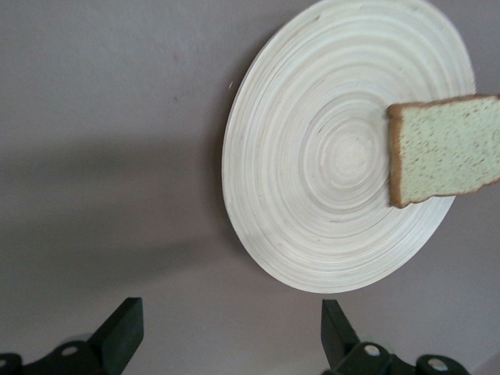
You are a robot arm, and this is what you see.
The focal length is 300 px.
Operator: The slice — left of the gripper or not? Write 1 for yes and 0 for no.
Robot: 0
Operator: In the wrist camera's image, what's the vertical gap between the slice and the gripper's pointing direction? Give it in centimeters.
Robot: 9.2 centimeters up in the tool frame.
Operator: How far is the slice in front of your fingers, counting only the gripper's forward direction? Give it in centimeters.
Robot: Approximately 16.7 centimeters.
